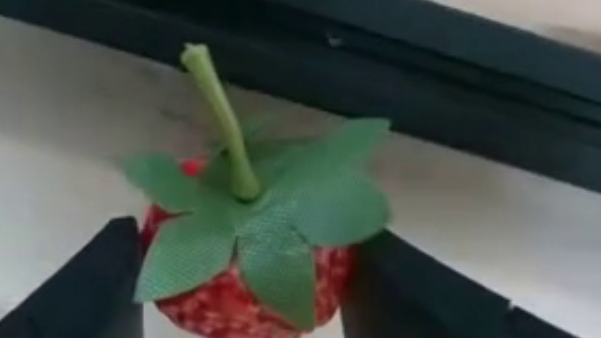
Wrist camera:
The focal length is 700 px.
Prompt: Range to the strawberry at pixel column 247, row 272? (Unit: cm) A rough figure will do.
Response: About 9 centimetres from the camera.

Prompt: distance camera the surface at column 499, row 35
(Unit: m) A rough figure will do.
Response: Depth: 0.11 metres.

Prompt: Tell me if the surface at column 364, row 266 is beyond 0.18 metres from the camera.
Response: nope

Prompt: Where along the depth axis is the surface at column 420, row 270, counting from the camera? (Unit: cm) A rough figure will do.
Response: I'd estimate 9 centimetres.

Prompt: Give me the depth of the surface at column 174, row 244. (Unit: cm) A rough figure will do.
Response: The depth is 9 centimetres.

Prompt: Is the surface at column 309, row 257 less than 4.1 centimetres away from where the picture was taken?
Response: nope

